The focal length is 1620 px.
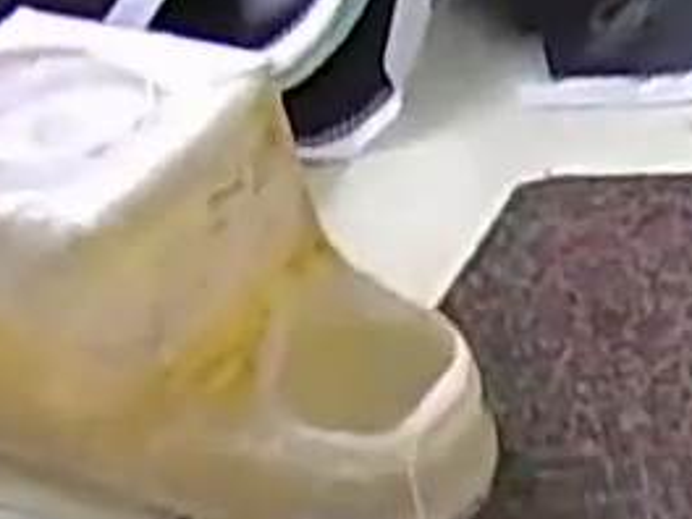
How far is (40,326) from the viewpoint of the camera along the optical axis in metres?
0.513

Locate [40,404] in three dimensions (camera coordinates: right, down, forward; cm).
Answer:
(-10.0, 4.8, 54.8)

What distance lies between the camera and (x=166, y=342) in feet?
1.699

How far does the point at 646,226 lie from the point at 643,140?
0.089 meters

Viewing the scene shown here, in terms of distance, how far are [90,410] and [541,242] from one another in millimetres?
201

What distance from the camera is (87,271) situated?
1.616ft

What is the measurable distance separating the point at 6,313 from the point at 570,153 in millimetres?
289

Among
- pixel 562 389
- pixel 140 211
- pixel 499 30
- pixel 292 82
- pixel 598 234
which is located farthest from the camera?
pixel 499 30

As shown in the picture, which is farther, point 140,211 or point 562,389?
point 562,389

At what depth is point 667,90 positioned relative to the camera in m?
0.738

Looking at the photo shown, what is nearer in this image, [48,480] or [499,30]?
[48,480]

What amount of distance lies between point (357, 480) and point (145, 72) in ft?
0.515

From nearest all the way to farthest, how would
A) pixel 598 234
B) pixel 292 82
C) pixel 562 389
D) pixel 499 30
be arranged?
1. pixel 562 389
2. pixel 598 234
3. pixel 292 82
4. pixel 499 30

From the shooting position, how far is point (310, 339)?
0.530m

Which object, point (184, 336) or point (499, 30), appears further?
point (499, 30)

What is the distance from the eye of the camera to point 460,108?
744mm

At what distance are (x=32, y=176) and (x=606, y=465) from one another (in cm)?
21.2

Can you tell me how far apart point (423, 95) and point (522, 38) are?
8.0 centimetres

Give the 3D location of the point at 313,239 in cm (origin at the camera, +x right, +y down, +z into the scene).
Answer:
(-1.1, -0.7, 57.2)

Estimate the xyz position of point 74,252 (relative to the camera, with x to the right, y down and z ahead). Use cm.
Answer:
(-7.9, -0.2, 48.8)

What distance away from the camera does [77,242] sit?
1.596ft

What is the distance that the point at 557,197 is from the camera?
65.6cm

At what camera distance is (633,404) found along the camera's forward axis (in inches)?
22.42
